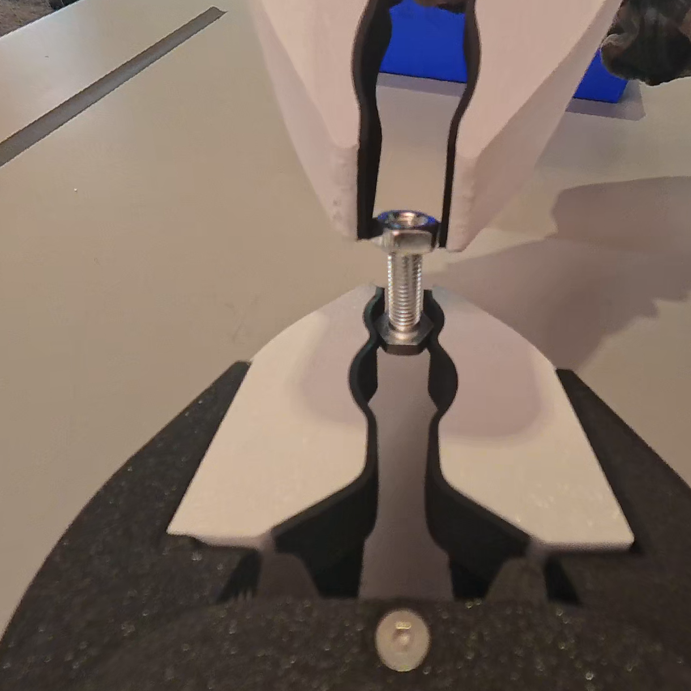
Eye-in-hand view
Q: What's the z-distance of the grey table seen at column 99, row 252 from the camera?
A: around 30cm
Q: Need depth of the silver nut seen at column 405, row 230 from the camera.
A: around 9cm
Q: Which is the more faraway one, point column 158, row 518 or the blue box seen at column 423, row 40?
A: the blue box seen at column 423, row 40
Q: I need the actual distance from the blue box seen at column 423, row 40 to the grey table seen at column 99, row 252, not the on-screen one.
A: around 32cm
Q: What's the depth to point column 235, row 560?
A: around 6cm
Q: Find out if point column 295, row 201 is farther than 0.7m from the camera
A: no
